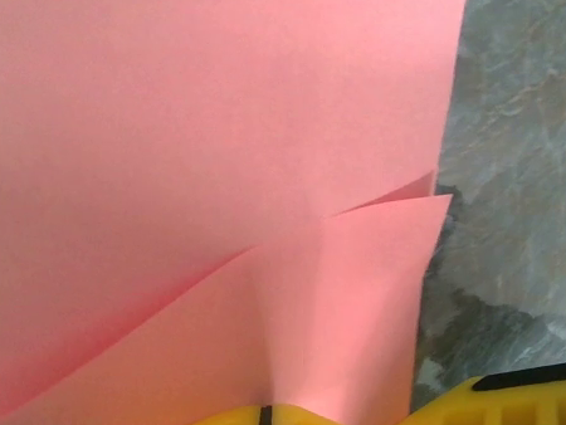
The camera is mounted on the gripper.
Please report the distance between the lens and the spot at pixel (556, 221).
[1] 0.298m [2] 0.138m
2
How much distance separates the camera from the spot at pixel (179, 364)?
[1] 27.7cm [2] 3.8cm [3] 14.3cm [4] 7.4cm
4
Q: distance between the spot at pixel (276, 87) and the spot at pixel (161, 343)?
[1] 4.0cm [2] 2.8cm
1
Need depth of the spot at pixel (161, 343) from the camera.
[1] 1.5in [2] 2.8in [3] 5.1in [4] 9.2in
2
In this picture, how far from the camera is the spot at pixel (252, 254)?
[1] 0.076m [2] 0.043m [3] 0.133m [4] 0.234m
1
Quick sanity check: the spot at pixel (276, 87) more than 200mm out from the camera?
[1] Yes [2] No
2
